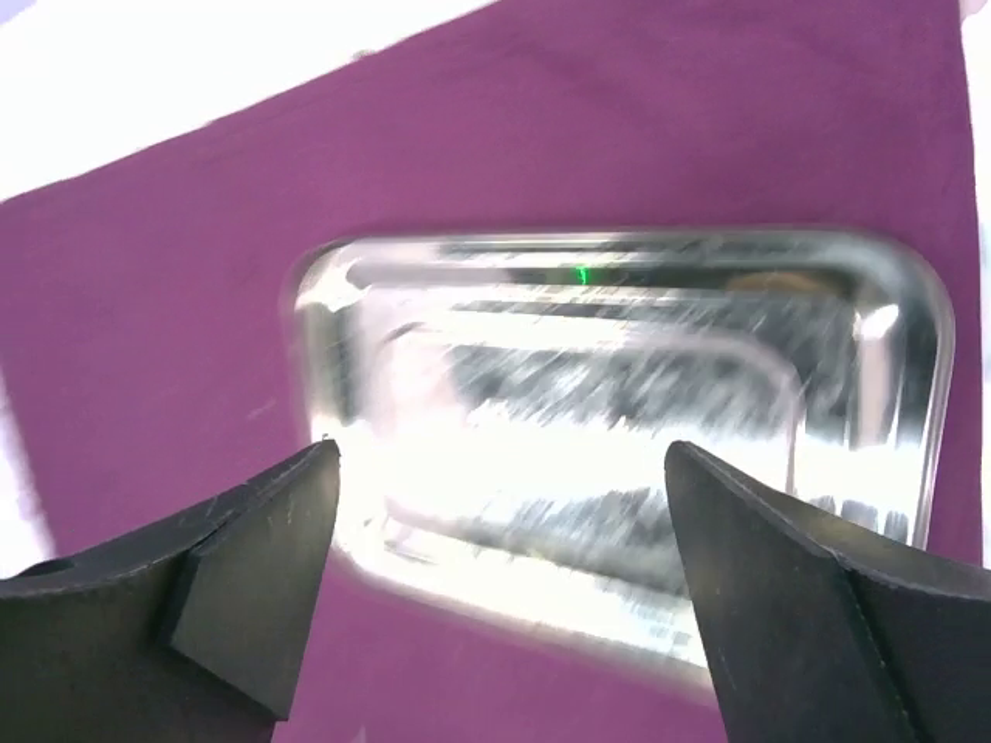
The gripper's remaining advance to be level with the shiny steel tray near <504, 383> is 8 centimeters.
